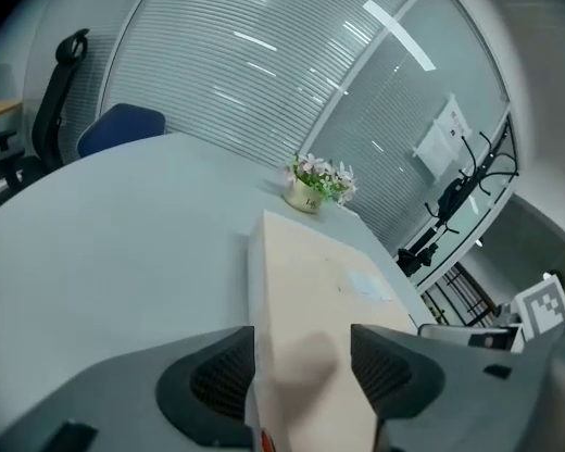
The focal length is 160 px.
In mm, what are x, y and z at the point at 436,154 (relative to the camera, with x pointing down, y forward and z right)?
(-458, 698, 891)

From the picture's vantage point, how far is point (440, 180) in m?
0.79

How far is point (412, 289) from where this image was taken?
0.42 m

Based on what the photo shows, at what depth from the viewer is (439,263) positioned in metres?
1.33

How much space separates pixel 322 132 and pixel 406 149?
1.619 ft

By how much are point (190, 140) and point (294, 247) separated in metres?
0.69

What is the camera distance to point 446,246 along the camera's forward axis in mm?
1198

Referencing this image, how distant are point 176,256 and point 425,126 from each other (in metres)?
1.17

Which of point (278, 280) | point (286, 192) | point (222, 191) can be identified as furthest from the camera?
point (286, 192)

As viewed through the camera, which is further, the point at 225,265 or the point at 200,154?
the point at 200,154

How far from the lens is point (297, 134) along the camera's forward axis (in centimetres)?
69.9

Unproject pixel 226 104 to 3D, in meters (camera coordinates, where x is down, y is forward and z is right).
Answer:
(-0.515, 0.615, -0.246)

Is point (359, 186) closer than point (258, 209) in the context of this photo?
No

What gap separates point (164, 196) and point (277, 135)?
0.59 meters

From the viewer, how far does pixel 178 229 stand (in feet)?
0.73

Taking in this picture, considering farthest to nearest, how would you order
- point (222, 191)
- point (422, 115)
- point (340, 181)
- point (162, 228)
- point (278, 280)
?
point (422, 115)
point (340, 181)
point (222, 191)
point (162, 228)
point (278, 280)

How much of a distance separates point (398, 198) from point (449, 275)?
19.110ft

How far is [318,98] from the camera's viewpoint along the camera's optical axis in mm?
614

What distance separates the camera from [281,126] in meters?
0.68

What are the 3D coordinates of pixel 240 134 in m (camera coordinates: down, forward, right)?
(-0.408, 0.688, -0.191)

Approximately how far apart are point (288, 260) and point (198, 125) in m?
0.80

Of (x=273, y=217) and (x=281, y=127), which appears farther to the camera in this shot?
(x=281, y=127)

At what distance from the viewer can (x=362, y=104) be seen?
2.038 ft
